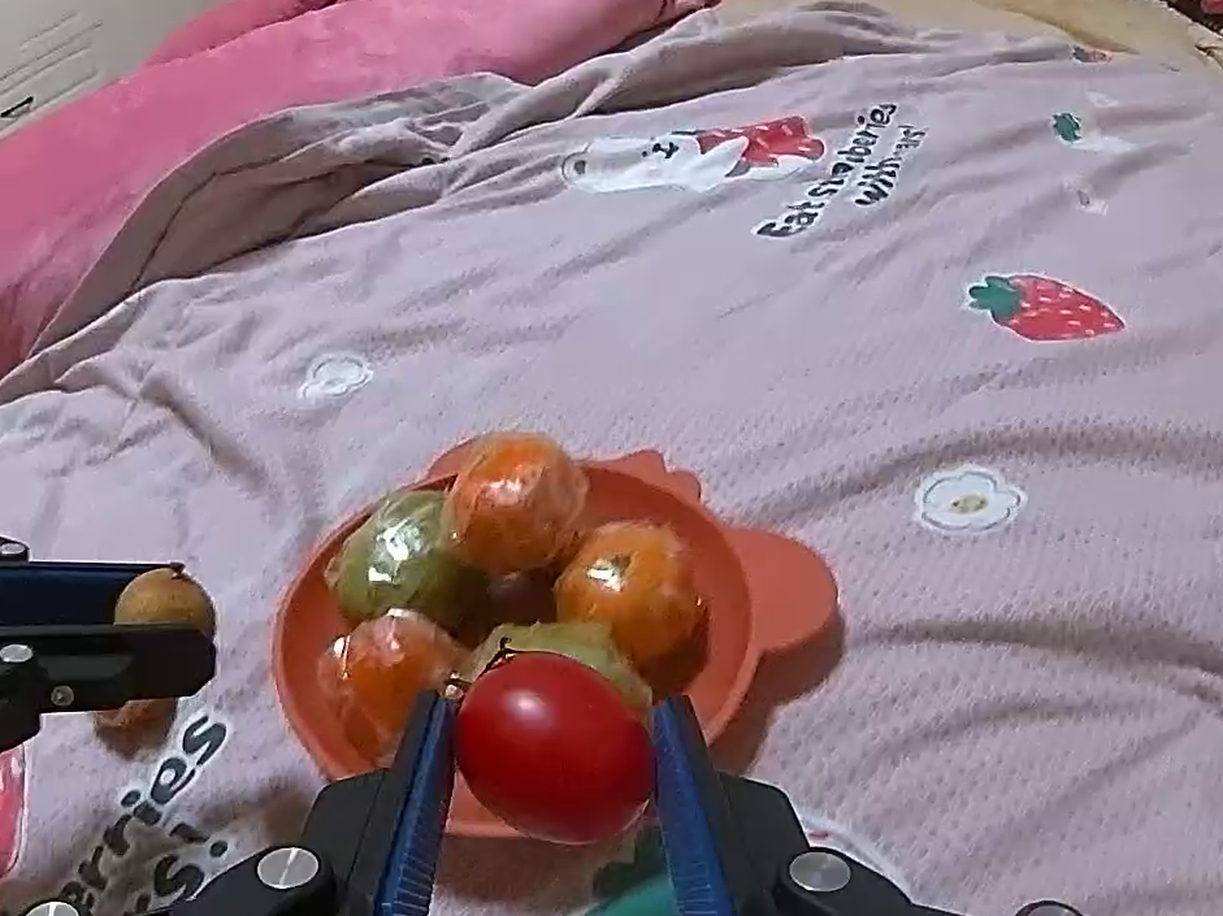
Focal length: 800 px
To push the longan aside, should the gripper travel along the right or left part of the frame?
Left.
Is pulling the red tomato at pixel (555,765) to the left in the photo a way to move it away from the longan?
No.
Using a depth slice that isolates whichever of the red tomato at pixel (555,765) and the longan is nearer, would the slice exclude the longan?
Yes.
